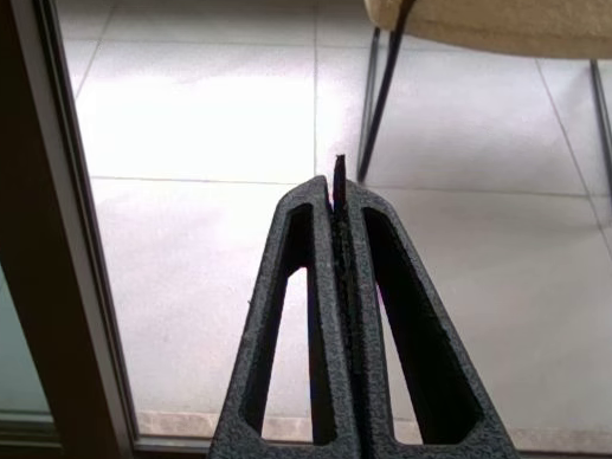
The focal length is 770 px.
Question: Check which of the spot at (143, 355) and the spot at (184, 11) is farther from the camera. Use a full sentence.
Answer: When the spot at (143, 355) and the spot at (184, 11) are compared by camera distance, the farther is the spot at (184, 11).

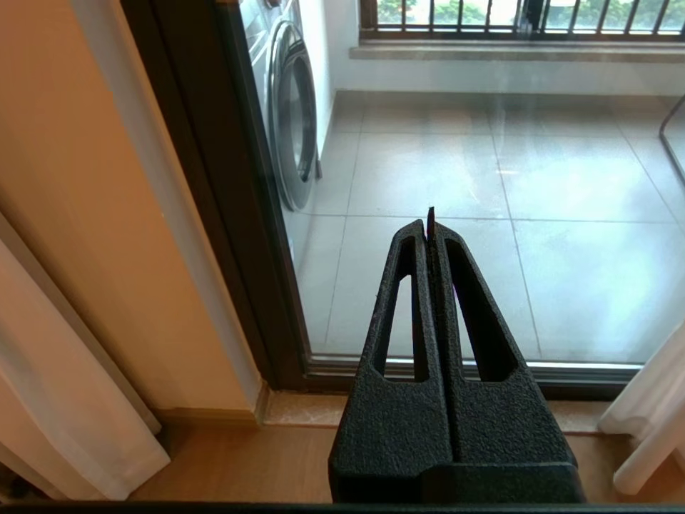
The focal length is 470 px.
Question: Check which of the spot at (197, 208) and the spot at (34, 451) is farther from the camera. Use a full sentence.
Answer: When the spot at (197, 208) and the spot at (34, 451) are compared by camera distance, the farther is the spot at (34, 451).

